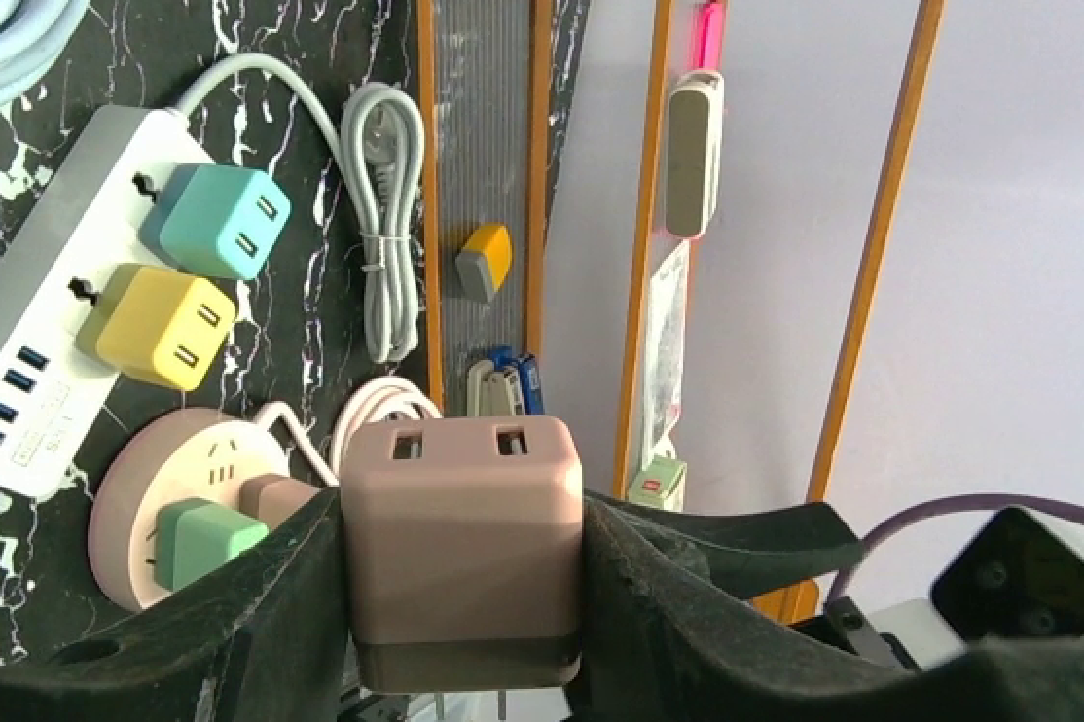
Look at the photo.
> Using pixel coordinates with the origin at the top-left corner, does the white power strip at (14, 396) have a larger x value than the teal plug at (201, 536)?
no
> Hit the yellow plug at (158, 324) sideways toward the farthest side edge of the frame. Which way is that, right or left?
right
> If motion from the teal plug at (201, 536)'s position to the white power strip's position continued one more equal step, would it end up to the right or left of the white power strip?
left
